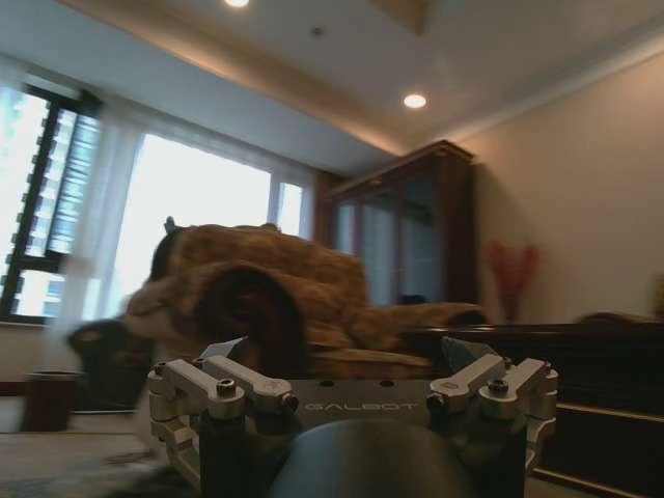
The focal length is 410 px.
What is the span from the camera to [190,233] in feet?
5.327

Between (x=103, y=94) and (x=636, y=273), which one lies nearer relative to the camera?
(x=636, y=273)

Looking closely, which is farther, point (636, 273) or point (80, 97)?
point (80, 97)

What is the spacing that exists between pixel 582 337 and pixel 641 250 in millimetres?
2288

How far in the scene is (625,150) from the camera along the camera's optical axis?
2.461m

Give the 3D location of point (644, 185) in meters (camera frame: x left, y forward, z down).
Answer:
(-1.849, 2.345, -0.393)

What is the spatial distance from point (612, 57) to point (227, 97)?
8.844ft

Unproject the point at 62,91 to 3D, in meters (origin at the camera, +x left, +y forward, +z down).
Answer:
(2.089, 3.168, -1.269)

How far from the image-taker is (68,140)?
3.150m

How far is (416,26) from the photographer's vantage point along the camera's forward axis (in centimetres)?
264.5

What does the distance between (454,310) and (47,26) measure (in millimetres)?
3008

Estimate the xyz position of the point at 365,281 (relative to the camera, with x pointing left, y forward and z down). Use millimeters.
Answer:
(-196, 2102, 151)

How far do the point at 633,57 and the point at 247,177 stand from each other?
3133mm

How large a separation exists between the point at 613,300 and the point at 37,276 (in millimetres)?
3847

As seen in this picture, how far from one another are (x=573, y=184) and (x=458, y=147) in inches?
34.19

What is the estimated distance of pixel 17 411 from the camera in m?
2.224

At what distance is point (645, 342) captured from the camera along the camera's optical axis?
18.78 inches

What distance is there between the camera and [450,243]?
2.995 metres

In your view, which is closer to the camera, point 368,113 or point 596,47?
point 596,47

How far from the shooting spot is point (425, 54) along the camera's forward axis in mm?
2862

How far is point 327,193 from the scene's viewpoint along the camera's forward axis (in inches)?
166.91
